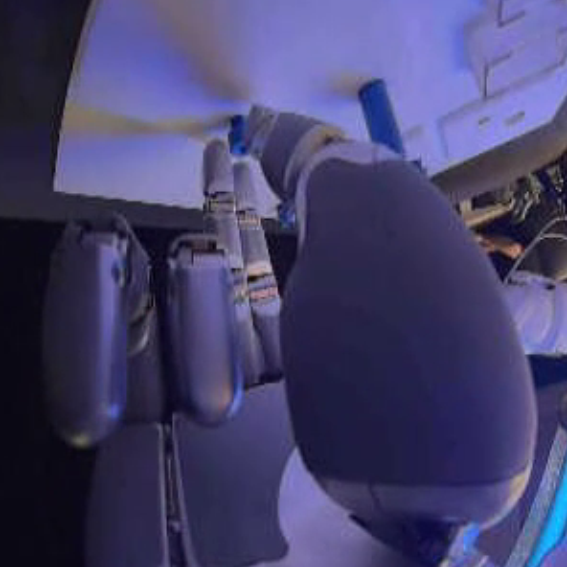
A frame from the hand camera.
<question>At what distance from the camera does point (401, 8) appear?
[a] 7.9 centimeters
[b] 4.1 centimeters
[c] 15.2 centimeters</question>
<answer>[a]</answer>
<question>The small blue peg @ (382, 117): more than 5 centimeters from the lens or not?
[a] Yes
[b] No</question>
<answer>[a]</answer>
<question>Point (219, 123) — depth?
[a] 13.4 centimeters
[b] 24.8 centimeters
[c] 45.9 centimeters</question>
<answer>[a]</answer>
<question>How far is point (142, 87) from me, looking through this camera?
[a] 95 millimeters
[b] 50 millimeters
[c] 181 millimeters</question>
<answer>[a]</answer>
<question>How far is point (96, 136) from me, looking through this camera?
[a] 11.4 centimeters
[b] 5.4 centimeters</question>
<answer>[a]</answer>
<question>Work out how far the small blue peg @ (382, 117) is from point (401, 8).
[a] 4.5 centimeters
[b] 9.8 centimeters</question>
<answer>[a]</answer>
